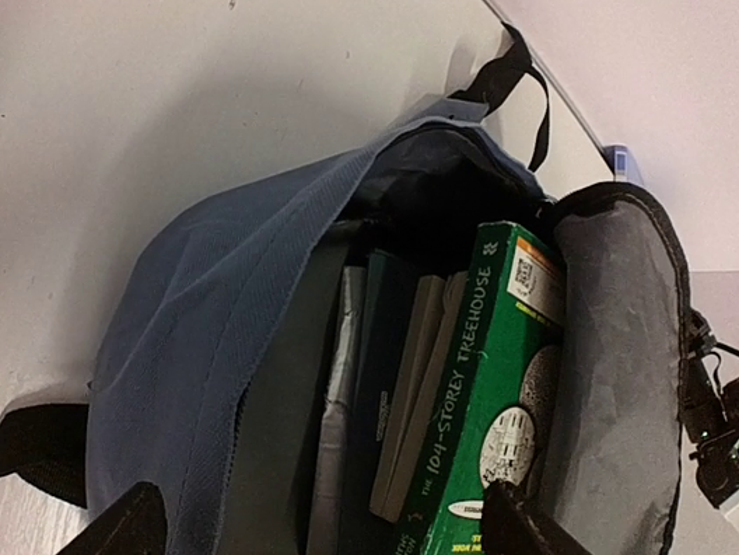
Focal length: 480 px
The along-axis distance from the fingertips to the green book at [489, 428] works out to 87 millimetres.
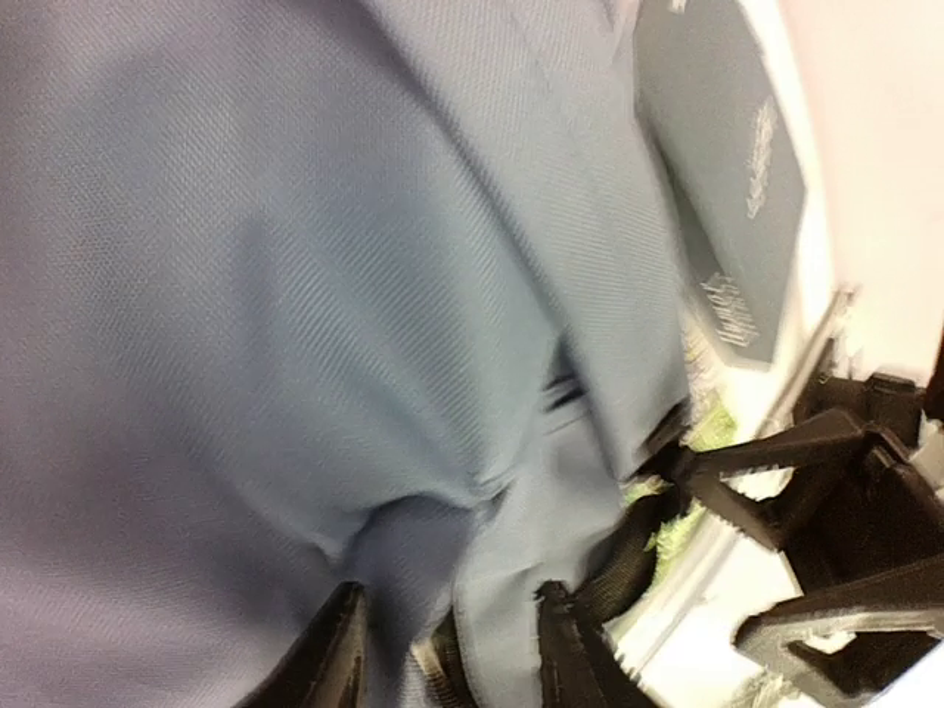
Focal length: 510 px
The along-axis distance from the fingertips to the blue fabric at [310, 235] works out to 40 millimetres.
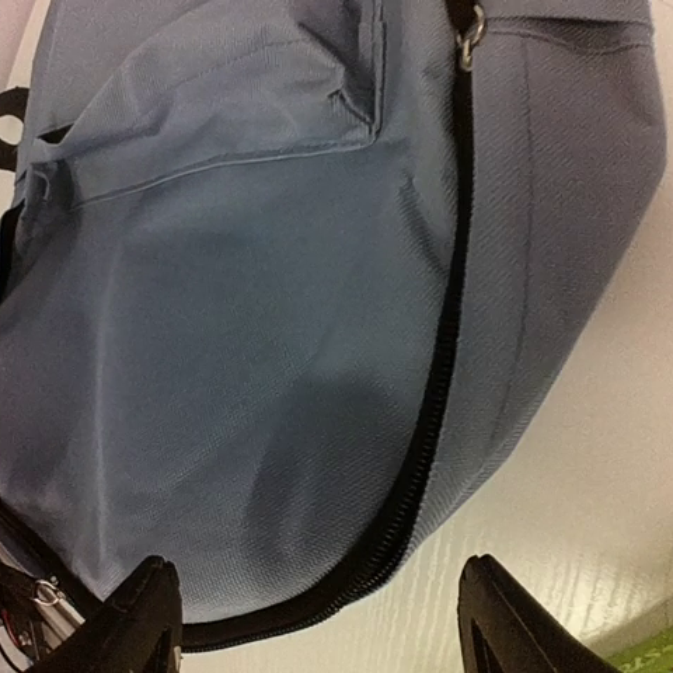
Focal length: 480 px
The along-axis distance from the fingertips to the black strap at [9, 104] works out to 304 millimetres.
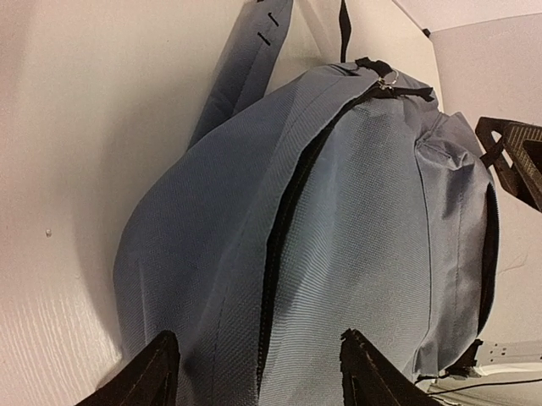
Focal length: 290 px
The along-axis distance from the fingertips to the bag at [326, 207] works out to 47 millimetres.
